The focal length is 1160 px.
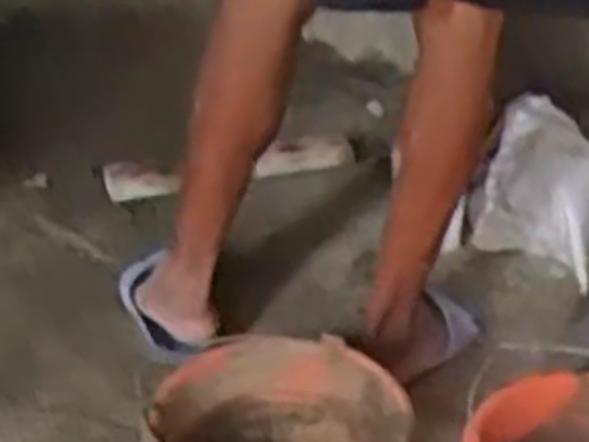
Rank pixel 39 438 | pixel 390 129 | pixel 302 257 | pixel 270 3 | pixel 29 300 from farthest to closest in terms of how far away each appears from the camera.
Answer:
pixel 390 129, pixel 302 257, pixel 29 300, pixel 39 438, pixel 270 3

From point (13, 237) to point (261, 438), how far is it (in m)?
0.510

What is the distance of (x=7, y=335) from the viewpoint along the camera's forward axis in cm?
130.3

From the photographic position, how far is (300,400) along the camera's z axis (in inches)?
43.53

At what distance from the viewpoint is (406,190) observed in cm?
110.8

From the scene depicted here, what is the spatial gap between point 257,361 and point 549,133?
56.9 cm

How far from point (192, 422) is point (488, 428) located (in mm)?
272

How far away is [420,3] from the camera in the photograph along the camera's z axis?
0.984 metres

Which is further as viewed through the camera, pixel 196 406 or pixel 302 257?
pixel 302 257

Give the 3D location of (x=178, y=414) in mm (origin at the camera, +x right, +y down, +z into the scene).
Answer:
(-109, 181, 1071)

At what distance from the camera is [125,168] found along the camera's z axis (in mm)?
1532

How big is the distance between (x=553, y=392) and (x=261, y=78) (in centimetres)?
38.8

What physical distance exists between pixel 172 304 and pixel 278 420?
8.27 inches

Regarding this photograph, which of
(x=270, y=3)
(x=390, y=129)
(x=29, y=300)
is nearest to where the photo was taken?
(x=270, y=3)

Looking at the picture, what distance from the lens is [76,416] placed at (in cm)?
117.9

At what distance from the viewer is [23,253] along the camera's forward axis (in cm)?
144.3

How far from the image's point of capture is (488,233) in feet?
4.886

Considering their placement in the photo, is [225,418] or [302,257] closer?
[225,418]

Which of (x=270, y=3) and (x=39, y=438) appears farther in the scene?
(x=39, y=438)

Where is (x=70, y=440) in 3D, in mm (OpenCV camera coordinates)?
(-228, 223, 1155)

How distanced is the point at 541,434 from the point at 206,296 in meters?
0.364

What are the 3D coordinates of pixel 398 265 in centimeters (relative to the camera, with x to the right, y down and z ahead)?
(10.4, 4.5, 116.3)

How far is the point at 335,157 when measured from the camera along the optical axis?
159.3 cm
